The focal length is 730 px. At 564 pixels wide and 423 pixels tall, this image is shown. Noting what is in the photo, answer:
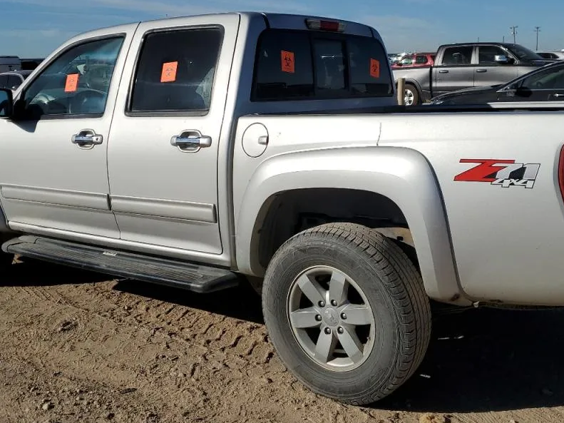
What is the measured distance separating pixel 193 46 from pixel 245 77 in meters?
0.49

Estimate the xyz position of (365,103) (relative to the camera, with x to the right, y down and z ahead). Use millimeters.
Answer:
(565, -733, 4888)

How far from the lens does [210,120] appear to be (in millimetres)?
3955

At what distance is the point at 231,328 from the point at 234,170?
125 cm

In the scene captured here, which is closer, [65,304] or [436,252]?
[436,252]

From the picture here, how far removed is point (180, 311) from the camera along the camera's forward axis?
5011mm

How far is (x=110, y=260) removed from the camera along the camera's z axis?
462 centimetres

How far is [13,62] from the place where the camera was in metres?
38.6

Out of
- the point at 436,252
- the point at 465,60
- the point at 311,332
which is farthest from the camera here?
the point at 465,60

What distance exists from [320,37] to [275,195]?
138 centimetres

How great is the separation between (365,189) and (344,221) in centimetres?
58

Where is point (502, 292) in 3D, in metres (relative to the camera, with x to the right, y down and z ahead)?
(0.95, 0.35, 3.08)

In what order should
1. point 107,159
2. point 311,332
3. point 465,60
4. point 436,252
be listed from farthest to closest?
point 465,60 → point 107,159 → point 311,332 → point 436,252

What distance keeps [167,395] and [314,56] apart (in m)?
2.20

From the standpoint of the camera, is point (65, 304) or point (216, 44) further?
point (65, 304)

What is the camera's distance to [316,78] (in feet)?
15.0

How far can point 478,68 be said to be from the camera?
1726 cm

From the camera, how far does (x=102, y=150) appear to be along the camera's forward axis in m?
4.50

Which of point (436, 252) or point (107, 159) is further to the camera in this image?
point (107, 159)

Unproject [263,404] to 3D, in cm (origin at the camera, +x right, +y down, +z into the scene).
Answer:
(-9, 96, 364)

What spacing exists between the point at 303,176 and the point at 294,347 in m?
0.87

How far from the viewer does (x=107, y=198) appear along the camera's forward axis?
4.55m

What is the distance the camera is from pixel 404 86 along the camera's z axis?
17744 mm
